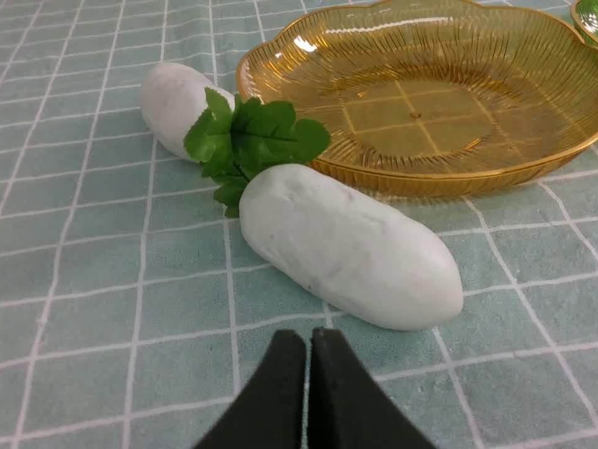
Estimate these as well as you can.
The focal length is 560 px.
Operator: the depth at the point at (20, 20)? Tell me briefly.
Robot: That's 0.594 meters.
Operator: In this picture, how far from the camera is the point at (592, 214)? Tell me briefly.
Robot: The camera is 0.315 meters from the point at (592, 214).
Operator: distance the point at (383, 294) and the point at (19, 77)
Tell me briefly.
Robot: Close to 0.410 meters.
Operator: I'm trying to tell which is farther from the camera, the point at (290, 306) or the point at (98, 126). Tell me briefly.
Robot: The point at (98, 126) is farther.
